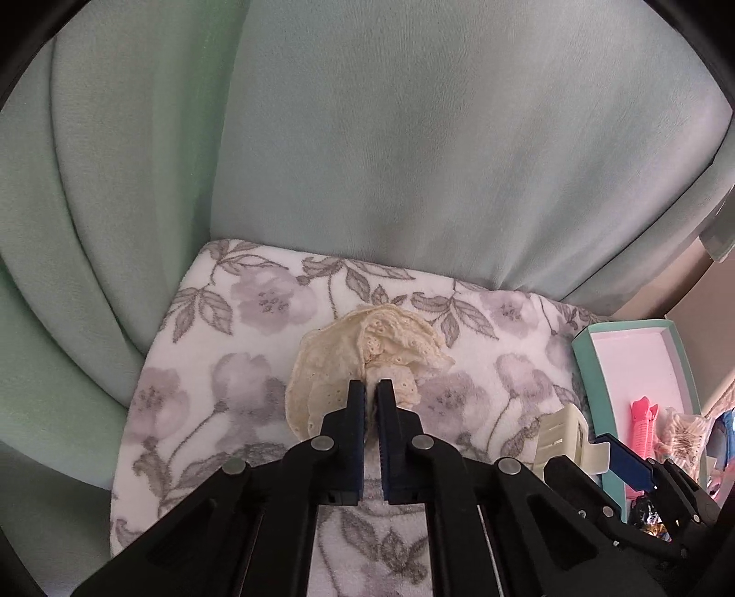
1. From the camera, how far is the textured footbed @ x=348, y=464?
not in this picture
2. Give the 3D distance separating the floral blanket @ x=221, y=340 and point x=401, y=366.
13.5 cm
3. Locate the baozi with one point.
no baozi visible
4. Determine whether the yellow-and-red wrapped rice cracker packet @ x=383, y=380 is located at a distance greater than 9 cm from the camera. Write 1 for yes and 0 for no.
yellow-and-red wrapped rice cracker packet not visible
